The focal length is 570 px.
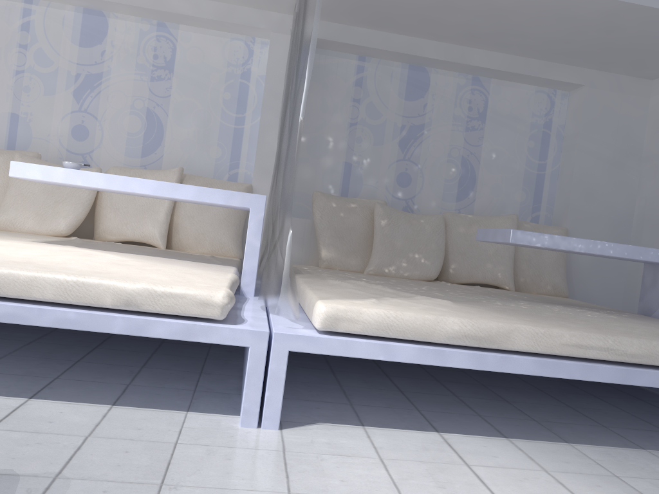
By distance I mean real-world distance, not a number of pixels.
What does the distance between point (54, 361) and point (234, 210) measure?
63.9 inches

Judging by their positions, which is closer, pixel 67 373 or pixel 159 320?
pixel 159 320

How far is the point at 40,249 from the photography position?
220 centimetres

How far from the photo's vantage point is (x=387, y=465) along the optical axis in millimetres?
1573

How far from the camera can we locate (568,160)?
4.08 meters

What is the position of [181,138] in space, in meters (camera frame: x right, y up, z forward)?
(-1.00, 0.73, 3.83)

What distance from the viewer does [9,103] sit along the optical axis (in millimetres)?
3677

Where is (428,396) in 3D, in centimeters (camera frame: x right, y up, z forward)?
(41, -62, 237)

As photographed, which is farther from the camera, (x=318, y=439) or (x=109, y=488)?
(x=318, y=439)

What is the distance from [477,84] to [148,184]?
2.62 metres

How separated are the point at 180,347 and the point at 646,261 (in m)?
2.31

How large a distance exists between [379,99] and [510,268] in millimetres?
1464

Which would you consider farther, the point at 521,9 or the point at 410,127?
the point at 410,127

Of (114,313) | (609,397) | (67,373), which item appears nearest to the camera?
(114,313)

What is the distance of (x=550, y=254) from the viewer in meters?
3.85

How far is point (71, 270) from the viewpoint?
1768 mm

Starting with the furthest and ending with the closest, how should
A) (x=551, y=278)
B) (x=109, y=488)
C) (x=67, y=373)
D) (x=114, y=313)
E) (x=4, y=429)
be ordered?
(x=551, y=278), (x=67, y=373), (x=114, y=313), (x=4, y=429), (x=109, y=488)

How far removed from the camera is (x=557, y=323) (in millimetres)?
2043

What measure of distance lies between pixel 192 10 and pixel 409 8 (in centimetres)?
137

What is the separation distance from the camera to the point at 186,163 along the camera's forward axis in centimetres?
384

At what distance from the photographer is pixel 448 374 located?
2.86 meters

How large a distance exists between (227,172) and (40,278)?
231 centimetres

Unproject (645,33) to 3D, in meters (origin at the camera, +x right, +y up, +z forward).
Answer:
(1.82, 1.23, 3.28)
